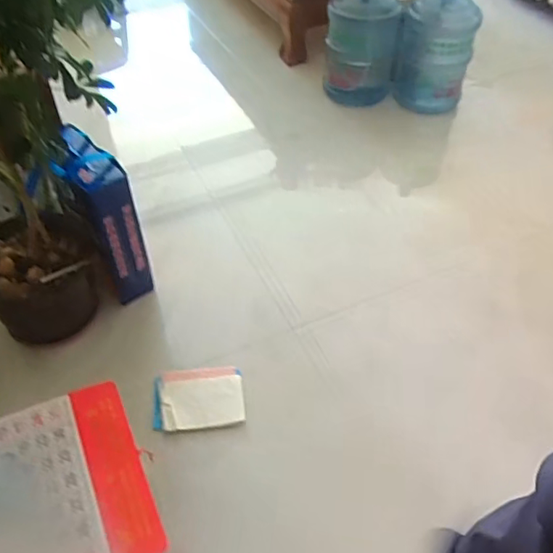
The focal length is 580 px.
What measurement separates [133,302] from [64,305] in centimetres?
18.8

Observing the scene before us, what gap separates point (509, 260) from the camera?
170.0 centimetres

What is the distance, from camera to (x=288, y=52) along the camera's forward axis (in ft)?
8.601

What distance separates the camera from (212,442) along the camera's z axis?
1.300m

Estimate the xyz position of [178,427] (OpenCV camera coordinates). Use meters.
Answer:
(-0.221, 0.340, 1.301)

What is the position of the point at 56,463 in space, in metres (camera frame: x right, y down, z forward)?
(-0.388, 0.330, 1.015)

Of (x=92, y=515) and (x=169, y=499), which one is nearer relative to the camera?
(x=92, y=515)

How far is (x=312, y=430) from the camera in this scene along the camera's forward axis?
136.6 cm

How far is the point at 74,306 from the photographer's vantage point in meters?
1.425

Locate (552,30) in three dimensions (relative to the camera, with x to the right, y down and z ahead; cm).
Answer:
(117.9, -104.9, 245.7)

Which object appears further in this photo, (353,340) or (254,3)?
(254,3)

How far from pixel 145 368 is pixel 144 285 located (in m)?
0.223

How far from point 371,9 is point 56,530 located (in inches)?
73.96

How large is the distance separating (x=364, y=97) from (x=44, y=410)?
165.8 cm

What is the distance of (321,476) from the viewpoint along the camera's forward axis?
1.310 metres

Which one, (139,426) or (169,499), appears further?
(139,426)

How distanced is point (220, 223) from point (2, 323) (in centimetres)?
70.4

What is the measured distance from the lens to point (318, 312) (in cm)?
153.0

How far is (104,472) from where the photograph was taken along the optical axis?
1007 mm

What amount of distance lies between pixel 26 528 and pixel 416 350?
100.7cm

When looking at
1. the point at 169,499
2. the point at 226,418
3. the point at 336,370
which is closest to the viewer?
the point at 169,499

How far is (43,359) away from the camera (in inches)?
56.31

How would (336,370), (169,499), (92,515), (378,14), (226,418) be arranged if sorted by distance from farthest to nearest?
1. (378,14)
2. (336,370)
3. (226,418)
4. (169,499)
5. (92,515)
